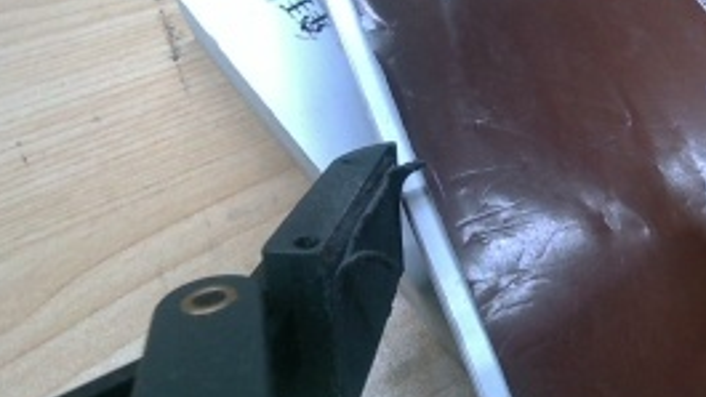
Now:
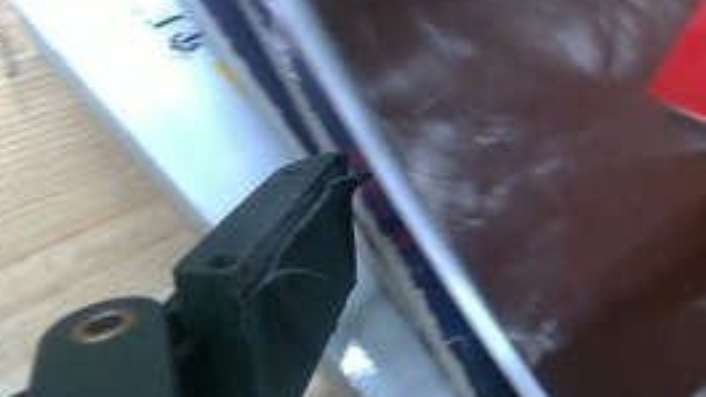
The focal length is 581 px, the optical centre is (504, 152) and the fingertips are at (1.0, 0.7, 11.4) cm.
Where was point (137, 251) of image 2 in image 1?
[275, 214]
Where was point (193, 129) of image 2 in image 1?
[319, 103]
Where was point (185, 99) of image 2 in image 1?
[312, 76]
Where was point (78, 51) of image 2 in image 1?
[226, 36]
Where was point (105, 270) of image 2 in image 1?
[250, 230]
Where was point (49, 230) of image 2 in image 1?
[206, 193]
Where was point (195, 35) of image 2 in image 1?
[321, 17]
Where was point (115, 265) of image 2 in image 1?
[258, 225]
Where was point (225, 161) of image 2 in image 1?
[346, 133]
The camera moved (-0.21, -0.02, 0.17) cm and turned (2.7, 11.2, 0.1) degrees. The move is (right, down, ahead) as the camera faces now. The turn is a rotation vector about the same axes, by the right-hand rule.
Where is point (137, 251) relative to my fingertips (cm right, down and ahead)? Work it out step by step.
Same point in image 1: (275, 214)
Lens distortion: small
Without the rotation = (275, 214) rotated by (-2.7, -11.2, -0.1) degrees = (129, 251)
Parallax in x = 129 - 137 = -8 px, too small to triangulate
Estimated depth ≈ 13.0 cm
Right of the camera = (x - centre x) × depth / focal length = (137 - 504) × 13.0 / 581 = -8.2 cm
Down from the camera = (y - centre y) × depth / focal length = (251 - 152) × 13.0 / 581 = 2.2 cm
Offset = (right, down, depth) - fingertips = (-8.2, 2.2, 13.0) - (1.0, 0.7, 11.4) = (-9.2, 1.5, 1.6) cm
Would closing now pinch that exact spot? no
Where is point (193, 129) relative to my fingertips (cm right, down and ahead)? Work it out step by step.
Same point in image 1: (319, 103)
Lens distortion: small
Without the rotation = (319, 103) rotated by (-2.7, -11.2, -0.1) degrees = (184, 128)
Parallax in x = 184 - 193 = -9 px, too small to triangulate
Estimated depth ≈ 12.8 cm
Right of the camera = (x - centre x) × depth / focal length = (193 - 504) × 12.8 / 581 = -6.9 cm
Down from the camera = (y - centre y) × depth / focal length = (129 - 152) × 12.8 / 581 = -0.5 cm
Offset = (right, down, depth) - fingertips = (-6.9, -0.5, 12.8) - (1.0, 0.7, 11.4) = (-7.9, -1.2, 1.4) cm
Would closing now pinch that exact spot? no
